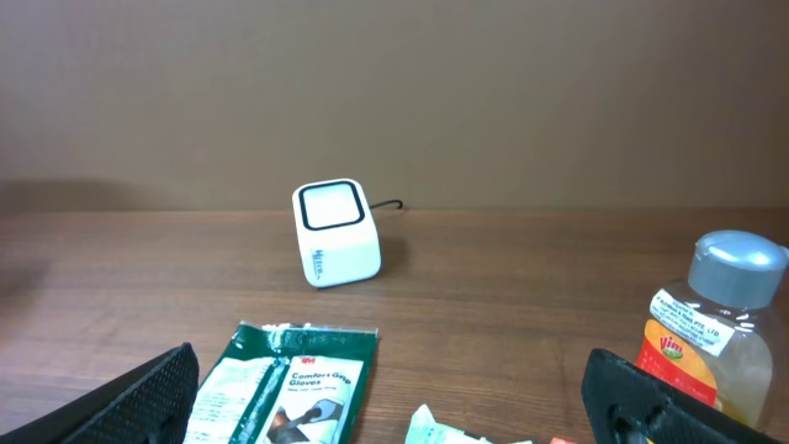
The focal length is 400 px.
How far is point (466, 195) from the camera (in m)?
0.62
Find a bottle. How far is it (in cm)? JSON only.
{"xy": [714, 327], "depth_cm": 20.2}
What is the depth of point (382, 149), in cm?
61.0
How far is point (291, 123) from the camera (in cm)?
61.5
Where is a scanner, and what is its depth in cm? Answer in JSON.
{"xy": [335, 232], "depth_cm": 45.1}
